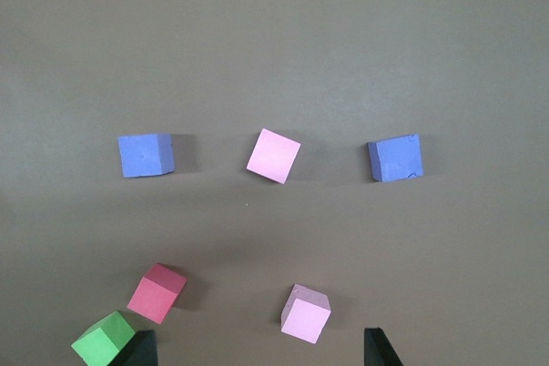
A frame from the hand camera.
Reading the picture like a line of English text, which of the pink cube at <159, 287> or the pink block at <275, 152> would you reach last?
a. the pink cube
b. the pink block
b. the pink block
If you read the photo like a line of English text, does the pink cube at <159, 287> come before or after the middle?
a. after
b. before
b. before
